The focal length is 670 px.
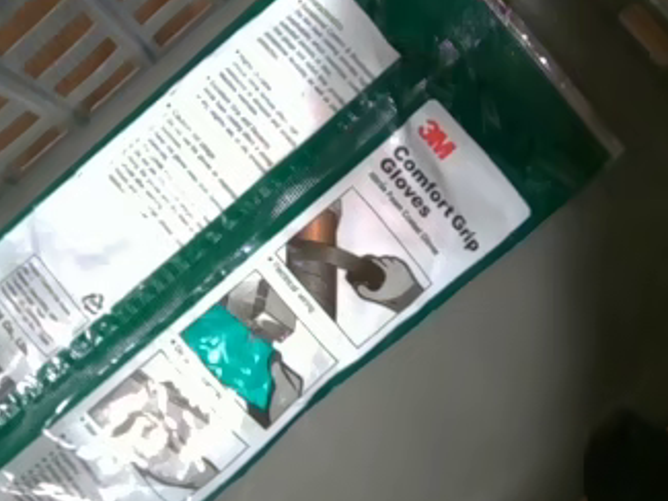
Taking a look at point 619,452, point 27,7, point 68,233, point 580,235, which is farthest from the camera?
point 580,235

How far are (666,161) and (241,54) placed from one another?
0.559 feet

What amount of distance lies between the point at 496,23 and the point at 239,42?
0.100 m

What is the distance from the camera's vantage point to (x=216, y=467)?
0.260m

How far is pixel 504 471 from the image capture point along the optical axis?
0.898 ft

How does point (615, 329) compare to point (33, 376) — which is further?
point (615, 329)

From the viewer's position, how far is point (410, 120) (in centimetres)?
25.7

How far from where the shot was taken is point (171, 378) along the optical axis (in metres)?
0.253

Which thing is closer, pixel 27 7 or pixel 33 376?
pixel 27 7

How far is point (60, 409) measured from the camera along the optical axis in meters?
0.252

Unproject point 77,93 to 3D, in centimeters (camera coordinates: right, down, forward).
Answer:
(-9.0, -5.5, 22.2)

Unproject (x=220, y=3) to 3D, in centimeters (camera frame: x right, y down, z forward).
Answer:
(-4.3, -9.4, 24.4)

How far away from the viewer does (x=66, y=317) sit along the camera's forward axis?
25.1cm

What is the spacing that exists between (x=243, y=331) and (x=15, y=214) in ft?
0.329

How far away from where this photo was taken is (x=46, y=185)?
0.816 feet

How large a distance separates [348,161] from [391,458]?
0.386ft

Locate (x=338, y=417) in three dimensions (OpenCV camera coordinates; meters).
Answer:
(0.001, 0.065, 0.268)

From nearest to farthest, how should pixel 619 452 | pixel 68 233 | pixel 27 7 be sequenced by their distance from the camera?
1. pixel 619 452
2. pixel 27 7
3. pixel 68 233

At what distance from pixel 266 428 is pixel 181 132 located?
11.9 centimetres

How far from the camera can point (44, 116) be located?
0.716ft

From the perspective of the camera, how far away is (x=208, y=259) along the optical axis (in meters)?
0.253

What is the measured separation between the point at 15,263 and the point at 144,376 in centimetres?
6.7

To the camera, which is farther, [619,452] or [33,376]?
[33,376]
